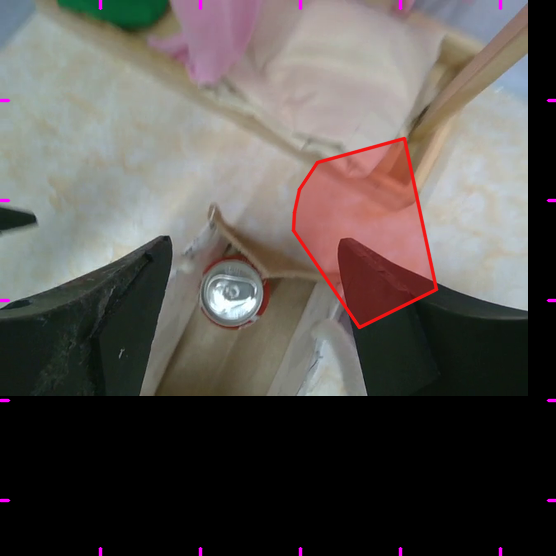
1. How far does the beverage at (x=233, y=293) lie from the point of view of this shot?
274 mm
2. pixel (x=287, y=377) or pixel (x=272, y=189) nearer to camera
pixel (x=287, y=377)
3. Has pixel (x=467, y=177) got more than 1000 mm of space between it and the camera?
no
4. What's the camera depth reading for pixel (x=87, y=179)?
416 mm
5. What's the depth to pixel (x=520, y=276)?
391 mm
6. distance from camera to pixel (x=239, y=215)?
406 mm
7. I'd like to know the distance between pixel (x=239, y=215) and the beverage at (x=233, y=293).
146 mm
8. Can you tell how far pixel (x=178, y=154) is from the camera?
424 mm
